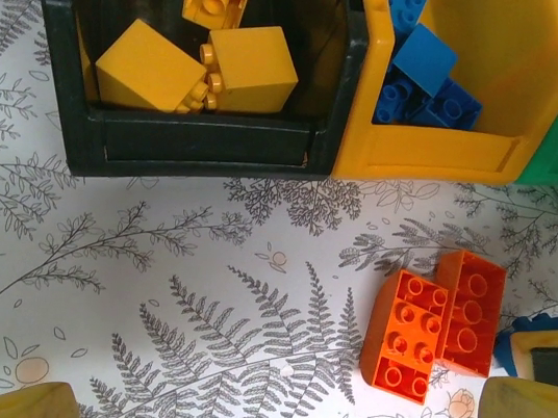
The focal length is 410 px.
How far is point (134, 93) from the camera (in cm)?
17.9
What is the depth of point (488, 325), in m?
0.223
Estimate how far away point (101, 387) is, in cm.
18.1
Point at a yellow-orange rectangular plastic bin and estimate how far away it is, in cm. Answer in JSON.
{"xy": [520, 64], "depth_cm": 22.3}
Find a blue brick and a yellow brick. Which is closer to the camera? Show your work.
Blue brick: at (425, 57), depth: about 23.0 cm
Yellow brick: at (251, 78), depth: about 19.6 cm
Compare the depths: 19.6 < 23.0
Closer: yellow brick
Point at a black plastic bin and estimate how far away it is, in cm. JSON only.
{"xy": [293, 142], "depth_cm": 18.7}
